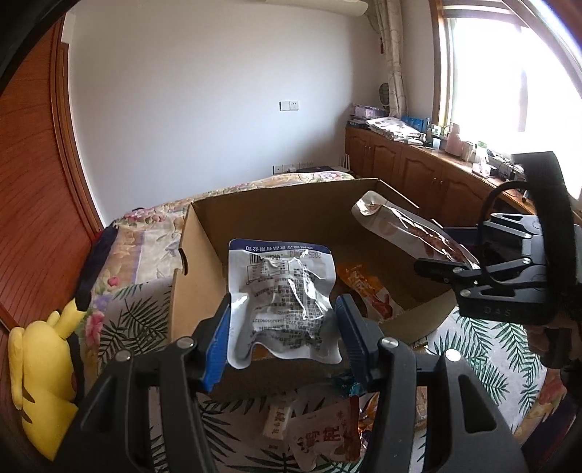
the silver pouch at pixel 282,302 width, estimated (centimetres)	5.2
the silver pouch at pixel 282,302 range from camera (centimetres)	10.9
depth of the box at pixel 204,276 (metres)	0.253
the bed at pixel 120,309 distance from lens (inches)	10.9
